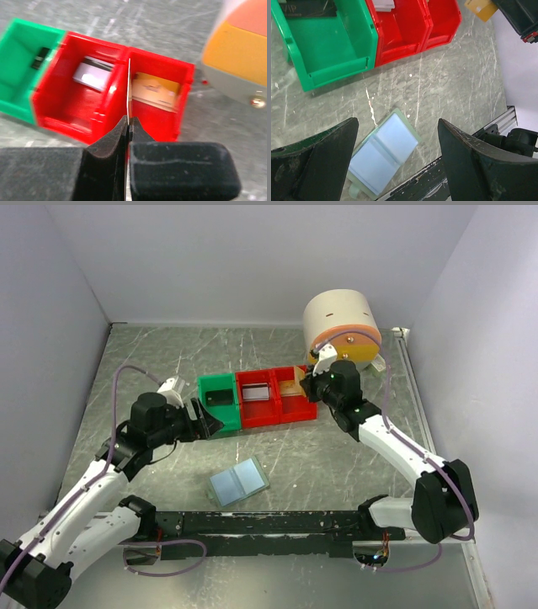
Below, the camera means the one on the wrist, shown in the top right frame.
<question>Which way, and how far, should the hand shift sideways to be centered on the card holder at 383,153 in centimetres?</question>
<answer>Left by 4.2 centimetres</answer>
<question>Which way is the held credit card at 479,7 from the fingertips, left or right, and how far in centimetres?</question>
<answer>Right by 13.1 centimetres</answer>
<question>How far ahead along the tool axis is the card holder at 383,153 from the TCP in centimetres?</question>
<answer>4.8 centimetres</answer>
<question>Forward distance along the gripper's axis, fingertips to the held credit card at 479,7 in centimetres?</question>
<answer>23.6 centimetres</answer>
